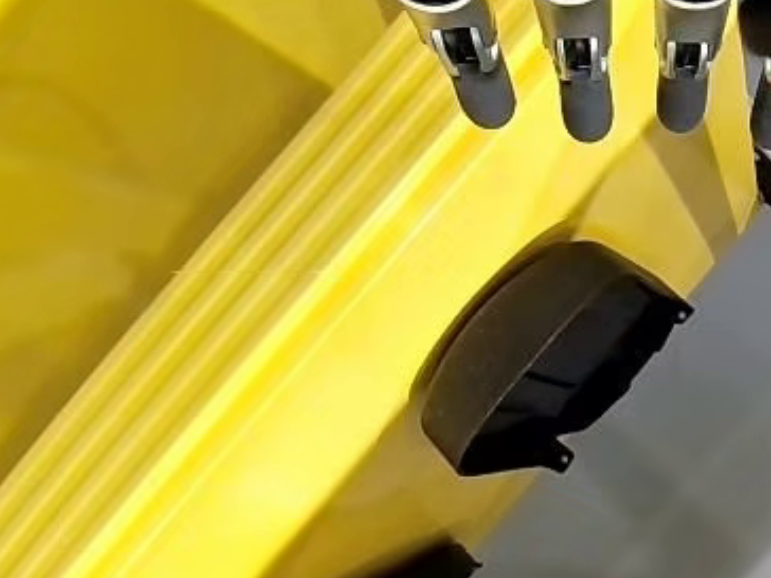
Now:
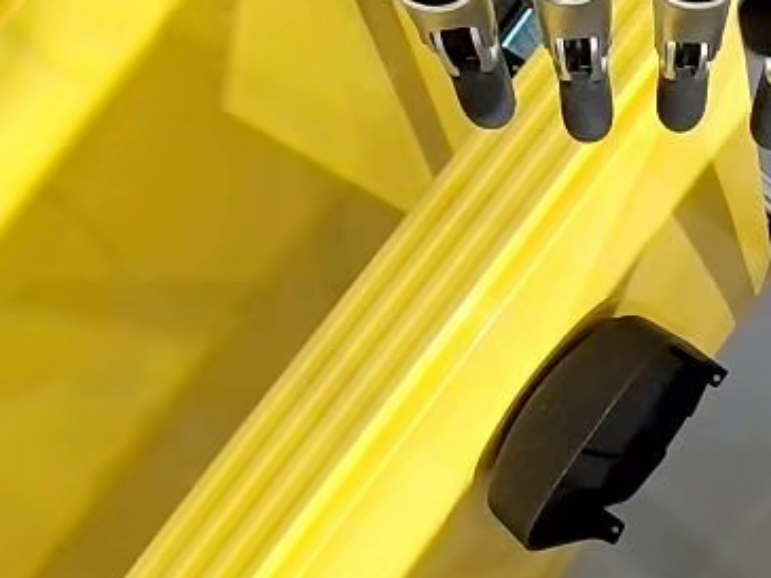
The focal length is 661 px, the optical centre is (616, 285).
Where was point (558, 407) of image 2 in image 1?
[501, 331]
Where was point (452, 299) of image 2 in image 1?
[366, 202]
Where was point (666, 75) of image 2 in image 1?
on the gripper
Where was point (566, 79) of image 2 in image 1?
on the gripper
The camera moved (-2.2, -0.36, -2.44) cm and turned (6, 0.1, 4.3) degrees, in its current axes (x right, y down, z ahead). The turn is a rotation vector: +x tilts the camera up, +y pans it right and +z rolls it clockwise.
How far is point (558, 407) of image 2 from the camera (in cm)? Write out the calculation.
In image 1: (501, 331)
Lens distortion: small
Without the rotation = (501, 331) rotated by (-6, -0.1, -4.3) degrees = (505, 410)
Parallax in x = 505 − 558 = -53 px
Pixels from centre = 505 − 616 = -111 px
Depth = (focal length × move right − pixels from centre × move ahead) ÷ parallax = (661 × (-2.2) − (-111) × (-2.44)) ÷ (-53) = (-1454.2 − 270.84) ÷ (-53) = -1725.04 ÷ (-53) = 32.5 cm
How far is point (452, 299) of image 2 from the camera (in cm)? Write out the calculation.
In image 1: (366, 202)
Lens distortion: small
Without the rotation = (366, 202) rotated by (-6, -0.1, -4.3) degrees = (363, 290)
Parallax in x = 363 − 452 = -89 px
Pixels from centre = 363 − 616 = -253 px
Depth = (focal length × move right − pixels from centre × move ahead) ÷ parallax = (661 × (-2.2) − (-253) × (-2.44)) ÷ (-89) = (-1454.2 − 617.32) ÷ (-89) = -2071.52 ÷ (-89) = 23.3 cm
